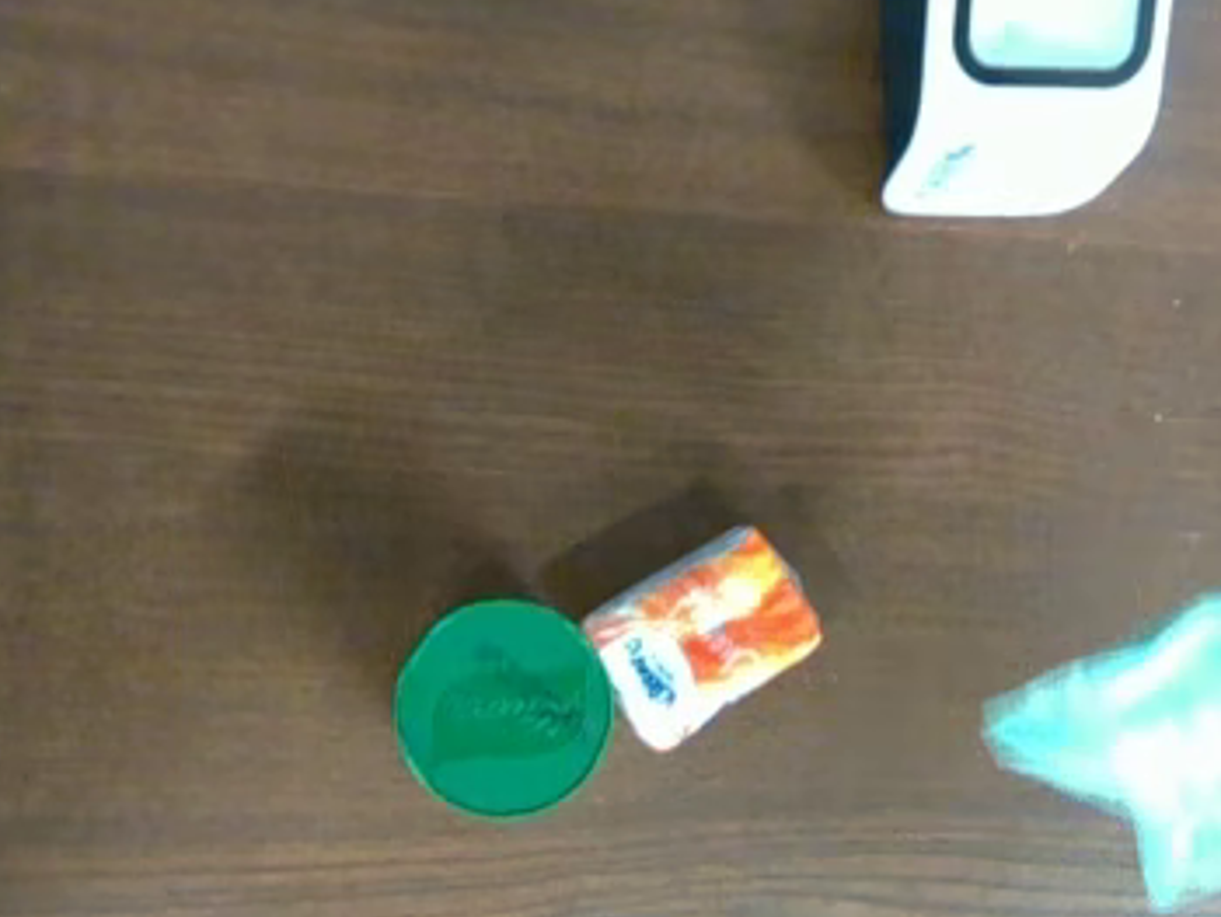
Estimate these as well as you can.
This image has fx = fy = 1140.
[request] how wide is the green container, more than 3.9 in?
a: No
b: Yes
[reply] a: No
[request] Which is farther away in this picture, the green packet or the green container?
a: the green packet
b: the green container
[reply] b: the green container
[request] Find the real distance, not the image one, between the green container at (500, 685) and the green packet at (1198, 730).
a: 4.0 in
b: 13.8 in
c: 25.6 in
d: 7.4 in
[reply] d: 7.4 in
